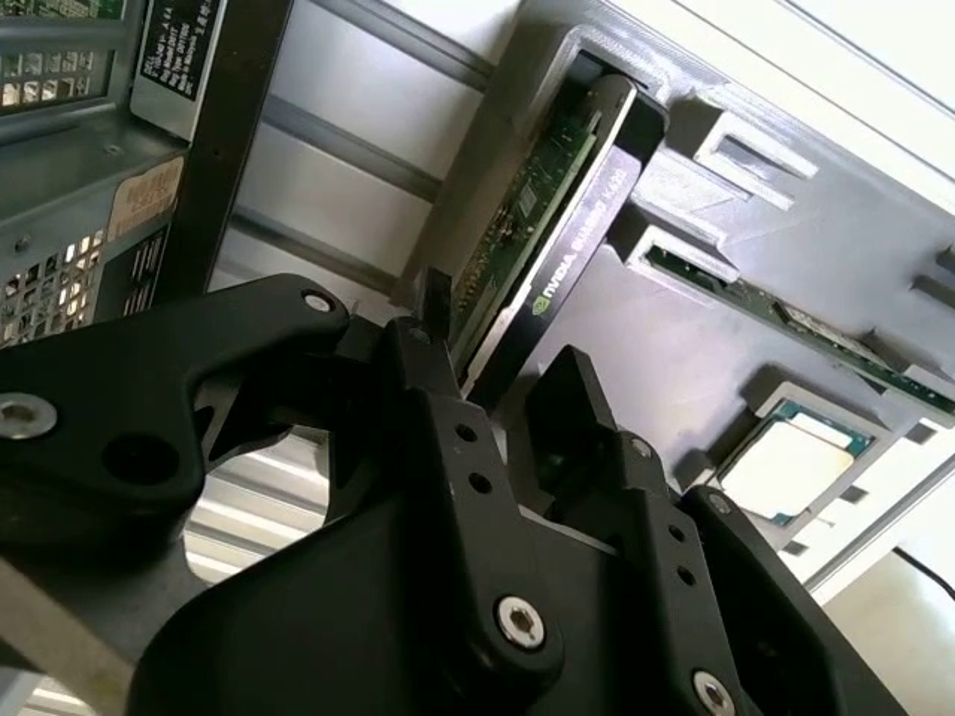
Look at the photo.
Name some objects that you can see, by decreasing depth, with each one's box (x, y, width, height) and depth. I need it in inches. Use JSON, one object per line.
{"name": "CPU processor", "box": [718, 400, 156, 127], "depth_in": 9.1}
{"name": "green memory module", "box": [646, 246, 309, 170], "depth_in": 7.7}
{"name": "gray plastic tray", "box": [406, 0, 549, 476], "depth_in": 7.5}
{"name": "green memory module", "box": [452, 113, 146, 244], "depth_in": 5.5}

